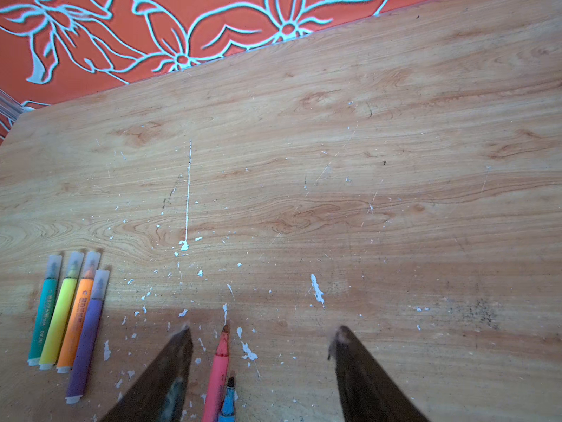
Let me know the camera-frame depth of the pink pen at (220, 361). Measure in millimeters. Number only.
230
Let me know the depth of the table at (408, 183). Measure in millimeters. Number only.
276
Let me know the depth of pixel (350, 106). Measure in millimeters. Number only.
338
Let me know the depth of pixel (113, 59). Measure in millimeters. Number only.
483
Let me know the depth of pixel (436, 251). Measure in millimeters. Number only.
243
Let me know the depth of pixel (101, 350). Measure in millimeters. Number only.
269
